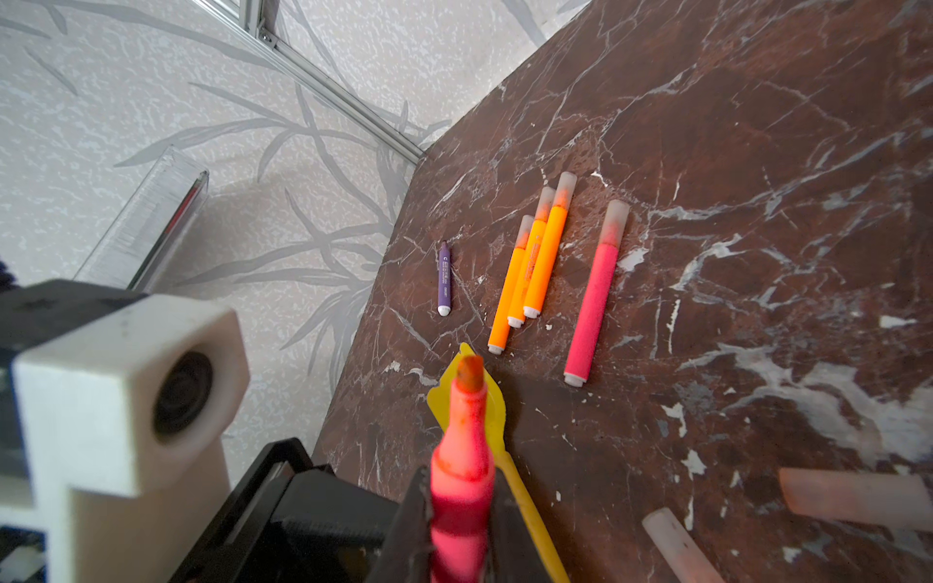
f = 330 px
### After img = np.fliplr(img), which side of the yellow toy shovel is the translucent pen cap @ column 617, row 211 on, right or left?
left

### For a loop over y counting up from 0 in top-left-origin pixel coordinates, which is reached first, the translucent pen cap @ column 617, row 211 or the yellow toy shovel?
the translucent pen cap

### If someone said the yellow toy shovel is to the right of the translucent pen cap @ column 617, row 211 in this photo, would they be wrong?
yes

